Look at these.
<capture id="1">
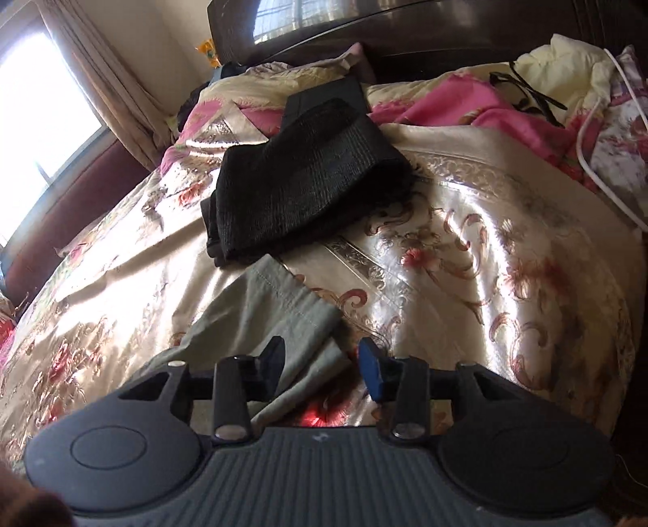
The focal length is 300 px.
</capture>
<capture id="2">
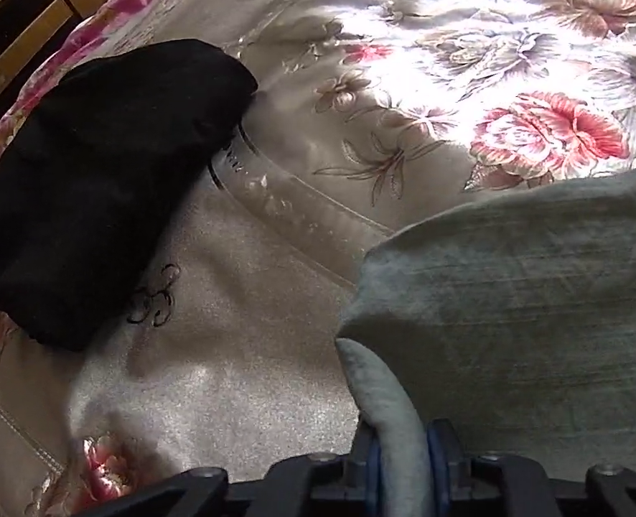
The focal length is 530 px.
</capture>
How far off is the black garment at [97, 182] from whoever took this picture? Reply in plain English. Roughly 330 millimeters from the viewpoint.
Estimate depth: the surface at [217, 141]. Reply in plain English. Its depth is about 354 millimeters.
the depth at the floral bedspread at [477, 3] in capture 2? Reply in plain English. 348 millimeters or so.
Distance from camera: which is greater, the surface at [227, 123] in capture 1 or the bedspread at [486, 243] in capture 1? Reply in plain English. The surface at [227, 123] in capture 1.
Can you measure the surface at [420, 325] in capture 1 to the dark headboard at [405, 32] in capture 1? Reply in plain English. Close to 630 millimeters.
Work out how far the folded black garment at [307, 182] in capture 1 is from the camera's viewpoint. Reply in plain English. Roughly 319 millimeters from the viewpoint.
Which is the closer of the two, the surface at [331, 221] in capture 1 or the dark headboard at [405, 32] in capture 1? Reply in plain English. It's the surface at [331, 221] in capture 1.
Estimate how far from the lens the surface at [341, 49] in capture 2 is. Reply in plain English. About 358 millimeters.
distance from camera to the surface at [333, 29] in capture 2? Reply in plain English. About 383 millimeters.
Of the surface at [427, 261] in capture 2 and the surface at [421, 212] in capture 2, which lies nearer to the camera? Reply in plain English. The surface at [427, 261] in capture 2 is closest.
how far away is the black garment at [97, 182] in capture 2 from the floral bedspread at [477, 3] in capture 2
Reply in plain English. About 292 millimeters apart.
